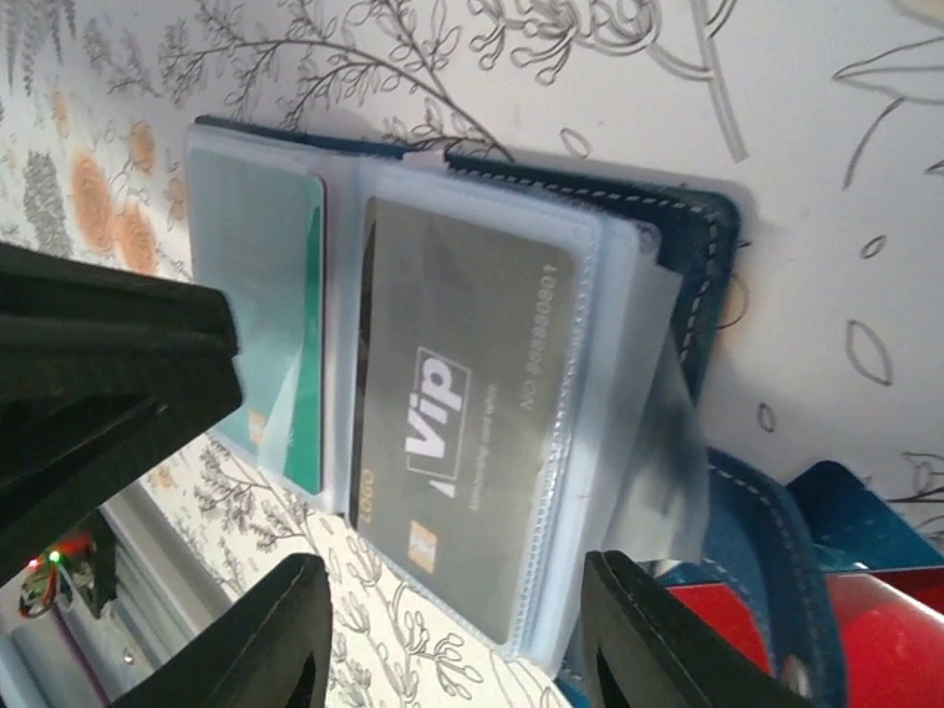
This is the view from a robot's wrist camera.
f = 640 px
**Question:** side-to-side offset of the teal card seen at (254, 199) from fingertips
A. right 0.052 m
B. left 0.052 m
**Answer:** B.

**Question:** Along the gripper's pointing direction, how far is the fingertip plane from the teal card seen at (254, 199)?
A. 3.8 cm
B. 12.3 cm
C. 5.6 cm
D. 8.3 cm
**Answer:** D.

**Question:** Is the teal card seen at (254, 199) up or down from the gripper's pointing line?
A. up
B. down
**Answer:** A.

